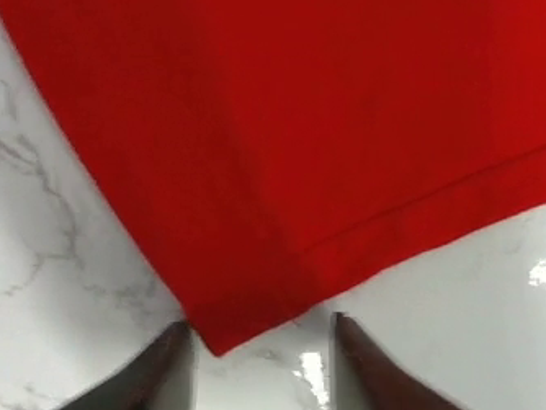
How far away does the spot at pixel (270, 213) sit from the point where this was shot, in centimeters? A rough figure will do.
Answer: Estimated at 14 centimeters.
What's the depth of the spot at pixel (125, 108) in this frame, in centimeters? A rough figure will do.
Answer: 12 centimeters, roughly.
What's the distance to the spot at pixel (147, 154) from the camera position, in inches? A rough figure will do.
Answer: Somewhere near 5 inches.
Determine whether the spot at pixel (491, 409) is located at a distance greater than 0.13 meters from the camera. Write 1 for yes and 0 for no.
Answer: 1
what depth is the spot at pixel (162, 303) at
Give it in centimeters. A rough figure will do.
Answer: Its depth is about 15 centimeters.
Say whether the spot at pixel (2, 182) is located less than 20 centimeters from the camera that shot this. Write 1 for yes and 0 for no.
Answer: 1
